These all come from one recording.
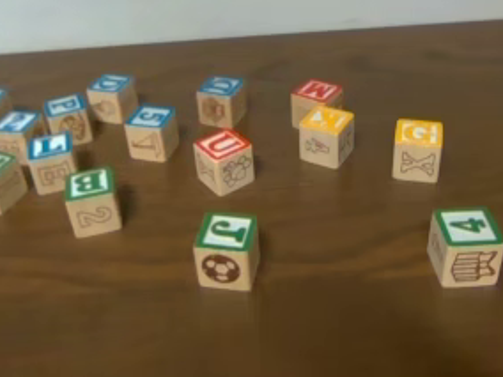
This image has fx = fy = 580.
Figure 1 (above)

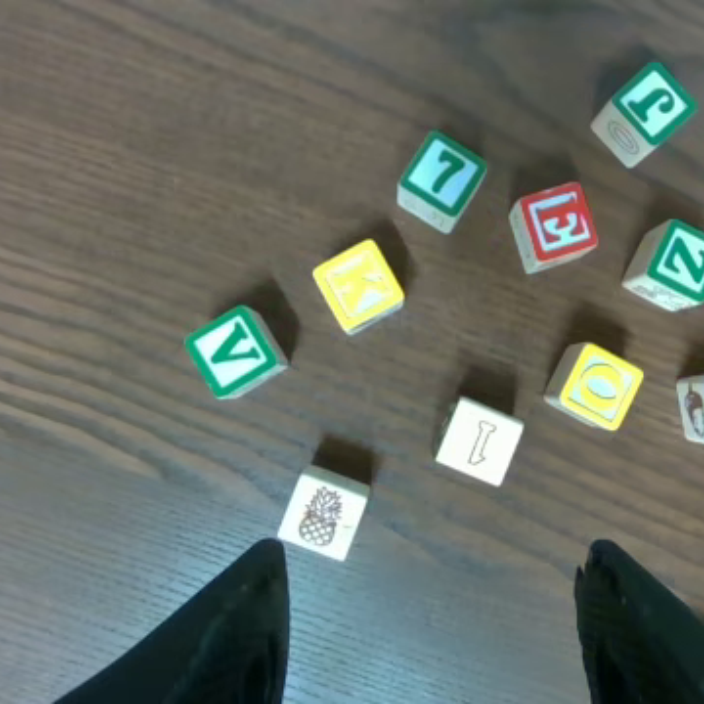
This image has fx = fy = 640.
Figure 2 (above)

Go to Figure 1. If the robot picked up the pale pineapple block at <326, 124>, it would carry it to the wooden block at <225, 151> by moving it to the left in the frame.
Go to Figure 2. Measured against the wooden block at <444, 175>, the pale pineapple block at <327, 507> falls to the left in the image.
